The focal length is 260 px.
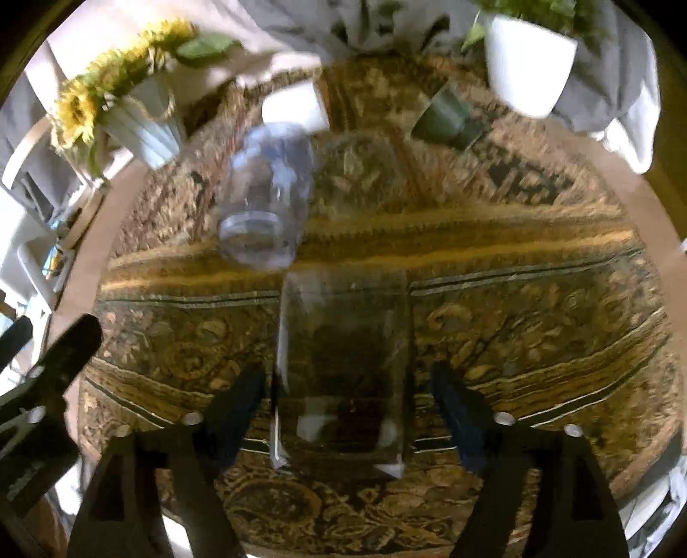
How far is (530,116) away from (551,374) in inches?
13.93

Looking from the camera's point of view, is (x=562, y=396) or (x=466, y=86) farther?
(x=466, y=86)

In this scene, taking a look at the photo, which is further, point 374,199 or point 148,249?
point 148,249

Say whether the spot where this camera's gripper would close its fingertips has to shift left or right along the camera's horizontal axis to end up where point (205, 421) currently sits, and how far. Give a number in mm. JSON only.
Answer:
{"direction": "left", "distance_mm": 45}

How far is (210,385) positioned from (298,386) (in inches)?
4.07

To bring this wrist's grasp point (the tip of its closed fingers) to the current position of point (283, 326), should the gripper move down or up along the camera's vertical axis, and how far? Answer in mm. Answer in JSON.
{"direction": "up", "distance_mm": 23}

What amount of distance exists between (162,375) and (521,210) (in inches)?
13.04

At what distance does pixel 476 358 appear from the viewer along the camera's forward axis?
0.469 feet

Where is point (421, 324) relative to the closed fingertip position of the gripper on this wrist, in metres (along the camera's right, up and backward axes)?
(0.045, 0.018, -0.029)

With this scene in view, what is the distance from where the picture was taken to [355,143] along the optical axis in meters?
0.249

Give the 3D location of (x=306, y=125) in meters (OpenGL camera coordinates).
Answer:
(-0.044, 0.182, -0.240)

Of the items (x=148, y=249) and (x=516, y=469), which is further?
(x=148, y=249)

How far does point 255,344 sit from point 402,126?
0.890 feet

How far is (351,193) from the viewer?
0.215 meters

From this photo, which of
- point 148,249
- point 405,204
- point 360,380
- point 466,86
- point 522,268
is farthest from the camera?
point 466,86

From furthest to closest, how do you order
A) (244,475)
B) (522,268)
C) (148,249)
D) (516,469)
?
(148,249) → (522,268) → (244,475) → (516,469)

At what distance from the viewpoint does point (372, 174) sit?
8.74 inches

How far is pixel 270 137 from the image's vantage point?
6.50 inches

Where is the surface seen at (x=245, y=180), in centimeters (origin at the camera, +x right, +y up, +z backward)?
(-6.5, 7.4, -15.0)

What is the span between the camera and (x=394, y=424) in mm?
92

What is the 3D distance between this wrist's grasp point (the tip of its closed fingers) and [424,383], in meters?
0.048

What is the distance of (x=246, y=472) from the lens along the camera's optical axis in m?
0.133

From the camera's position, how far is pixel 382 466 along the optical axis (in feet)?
0.279

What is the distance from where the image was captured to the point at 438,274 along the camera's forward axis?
170mm

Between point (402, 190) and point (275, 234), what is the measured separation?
0.381 ft

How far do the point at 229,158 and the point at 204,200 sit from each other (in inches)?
3.01

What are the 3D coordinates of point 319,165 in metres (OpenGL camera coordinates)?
(-0.028, 0.128, -0.240)
